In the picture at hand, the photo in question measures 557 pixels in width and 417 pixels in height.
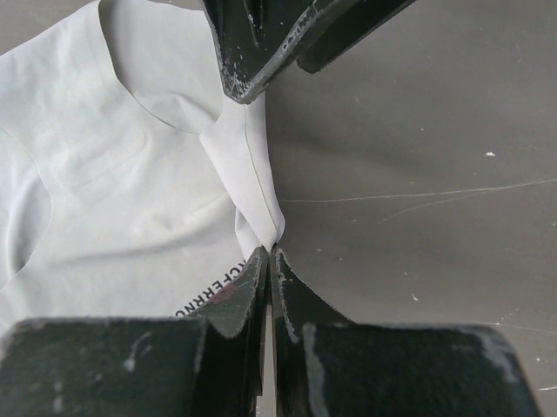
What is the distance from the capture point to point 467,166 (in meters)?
0.234

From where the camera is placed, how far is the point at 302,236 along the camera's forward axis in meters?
0.234

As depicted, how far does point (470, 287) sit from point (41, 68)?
0.326 metres

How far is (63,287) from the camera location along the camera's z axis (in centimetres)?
23.0

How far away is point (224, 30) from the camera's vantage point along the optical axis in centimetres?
12.2

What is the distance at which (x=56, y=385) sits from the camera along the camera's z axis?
0.030 m

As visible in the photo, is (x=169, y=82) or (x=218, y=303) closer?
(x=218, y=303)

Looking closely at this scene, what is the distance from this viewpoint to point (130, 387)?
0.030m

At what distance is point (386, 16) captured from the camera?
12.9 cm

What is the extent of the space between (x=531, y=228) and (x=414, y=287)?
0.307ft

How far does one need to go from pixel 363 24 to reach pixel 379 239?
14.2cm

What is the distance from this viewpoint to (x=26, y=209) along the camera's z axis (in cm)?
22.5

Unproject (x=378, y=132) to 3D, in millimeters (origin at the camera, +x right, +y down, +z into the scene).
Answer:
(67, -54, 230)

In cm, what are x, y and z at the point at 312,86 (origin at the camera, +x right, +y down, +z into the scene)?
(2.3, -8.3, 22.6)

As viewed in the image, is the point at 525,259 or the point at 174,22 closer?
the point at 174,22

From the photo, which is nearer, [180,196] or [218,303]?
[218,303]

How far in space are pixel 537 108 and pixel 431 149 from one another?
0.080 m
